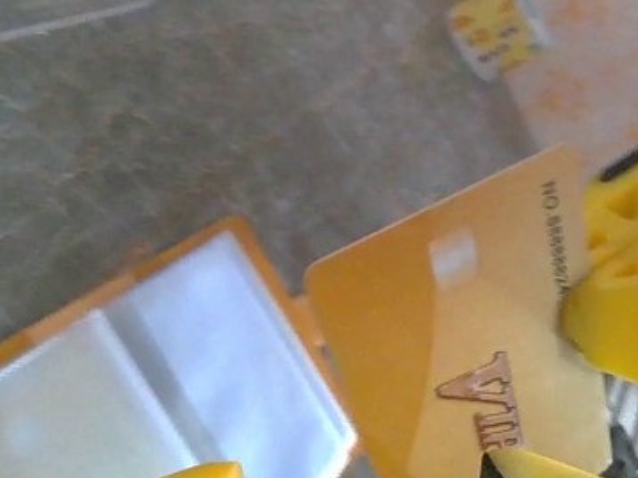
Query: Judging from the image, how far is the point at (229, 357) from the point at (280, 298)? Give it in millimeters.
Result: 41 mm
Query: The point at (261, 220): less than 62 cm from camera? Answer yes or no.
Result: yes
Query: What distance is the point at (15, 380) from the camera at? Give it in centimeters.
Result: 17.8 cm
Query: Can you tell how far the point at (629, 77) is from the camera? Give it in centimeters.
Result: 66.4 cm
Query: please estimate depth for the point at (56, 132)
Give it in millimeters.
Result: 227 mm
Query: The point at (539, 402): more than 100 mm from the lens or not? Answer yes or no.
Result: yes
